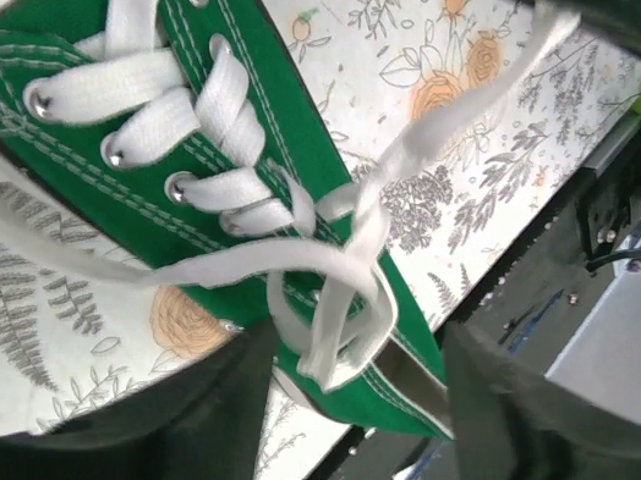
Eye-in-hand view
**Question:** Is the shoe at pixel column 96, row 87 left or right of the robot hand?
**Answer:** left

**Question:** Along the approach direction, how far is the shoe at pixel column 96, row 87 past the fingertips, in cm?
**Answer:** 2.1 centimeters

